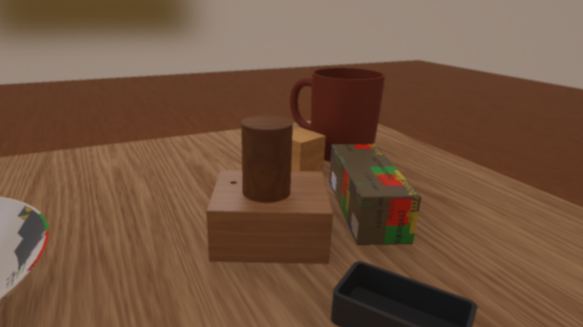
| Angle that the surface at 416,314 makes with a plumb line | 88 degrees |
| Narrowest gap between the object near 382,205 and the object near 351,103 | 4.7 centimeters |
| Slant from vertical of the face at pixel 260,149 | 0 degrees |
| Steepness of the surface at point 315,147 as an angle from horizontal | 90 degrees |
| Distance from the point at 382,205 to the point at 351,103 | 16.1 centimeters |
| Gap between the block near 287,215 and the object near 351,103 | 11.9 centimeters |
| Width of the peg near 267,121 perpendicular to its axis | 3.4 centimeters |
